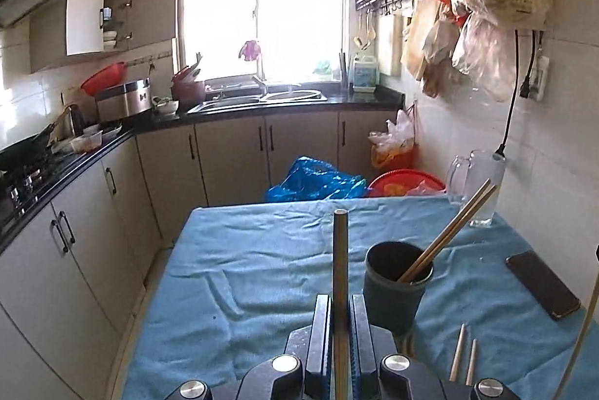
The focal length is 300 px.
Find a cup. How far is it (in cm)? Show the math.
Location: (390, 302)
Edge pixels: (365, 275), (421, 297)
Size in pixels = √((421 - 365)² + (297 - 275)²) = 60 px
Real size ≈ 7.1 cm
Distance = focal length × real size / size in pixels = 300 × 7.1 / 60 = 35.5 cm
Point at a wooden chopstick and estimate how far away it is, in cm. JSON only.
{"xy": [556, 393], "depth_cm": 26.3}
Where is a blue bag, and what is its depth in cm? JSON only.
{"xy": [312, 179], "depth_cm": 100.1}
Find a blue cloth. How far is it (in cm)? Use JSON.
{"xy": [244, 278], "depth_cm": 45.7}
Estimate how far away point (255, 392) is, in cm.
6.6
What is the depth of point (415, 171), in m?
1.095
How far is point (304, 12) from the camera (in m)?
1.645
